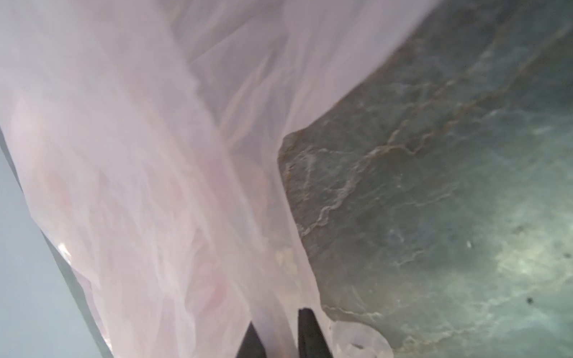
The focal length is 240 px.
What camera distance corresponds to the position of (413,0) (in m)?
0.08

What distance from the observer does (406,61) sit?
88mm

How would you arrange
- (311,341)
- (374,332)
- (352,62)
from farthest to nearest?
(374,332) → (352,62) → (311,341)

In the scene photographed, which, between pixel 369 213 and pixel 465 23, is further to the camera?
pixel 369 213

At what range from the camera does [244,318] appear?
0.539 feet

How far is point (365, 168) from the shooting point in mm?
104

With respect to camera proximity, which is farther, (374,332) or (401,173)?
(374,332)

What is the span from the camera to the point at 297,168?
0.390 feet

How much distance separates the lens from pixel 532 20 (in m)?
0.07

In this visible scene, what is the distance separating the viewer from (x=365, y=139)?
101 mm

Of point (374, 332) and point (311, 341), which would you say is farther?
point (374, 332)

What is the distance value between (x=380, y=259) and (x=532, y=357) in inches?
2.34

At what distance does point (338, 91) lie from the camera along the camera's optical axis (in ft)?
0.33

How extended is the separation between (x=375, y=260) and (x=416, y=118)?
0.195 feet

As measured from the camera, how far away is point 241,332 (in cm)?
16.9

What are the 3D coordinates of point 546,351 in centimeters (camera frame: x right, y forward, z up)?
(9.4, 9.0, -5.9)

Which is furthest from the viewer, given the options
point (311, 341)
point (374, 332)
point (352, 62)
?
point (374, 332)

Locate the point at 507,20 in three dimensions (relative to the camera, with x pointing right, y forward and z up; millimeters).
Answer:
(64, 75, 43)

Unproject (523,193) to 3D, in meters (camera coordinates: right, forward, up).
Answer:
(0.077, 0.082, -0.005)

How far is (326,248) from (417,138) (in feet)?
0.20

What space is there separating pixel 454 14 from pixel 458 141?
0.04 meters

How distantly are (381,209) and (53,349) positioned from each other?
0.59 meters

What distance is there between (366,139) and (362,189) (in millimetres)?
20
